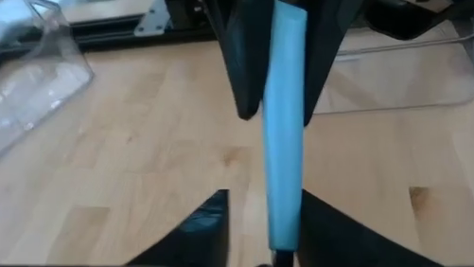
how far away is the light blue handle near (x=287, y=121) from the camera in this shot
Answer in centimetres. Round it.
10 cm
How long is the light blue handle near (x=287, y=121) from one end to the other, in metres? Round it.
0.08 m
